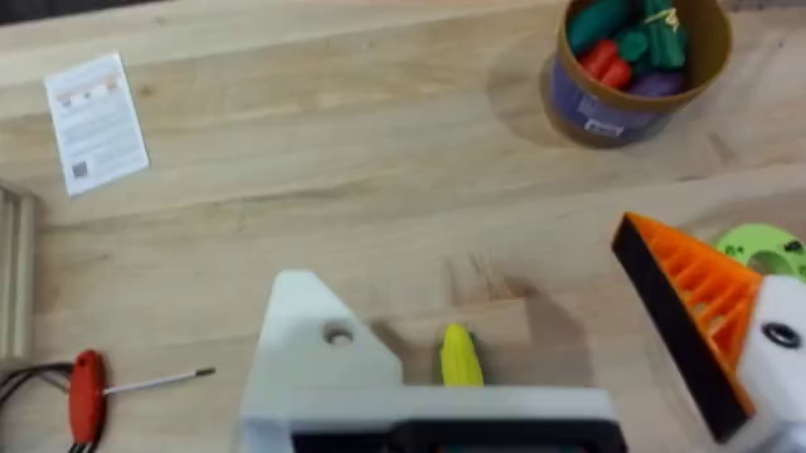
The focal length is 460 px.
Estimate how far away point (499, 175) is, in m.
0.48
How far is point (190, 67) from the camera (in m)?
0.56
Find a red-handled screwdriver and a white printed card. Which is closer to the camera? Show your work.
Red-handled screwdriver: pixel (87, 397), depth ≈ 42.0 cm
White printed card: pixel (97, 120), depth ≈ 55.2 cm
Comparison: 42.0 < 55.2
Closer: red-handled screwdriver
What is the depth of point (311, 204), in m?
0.48
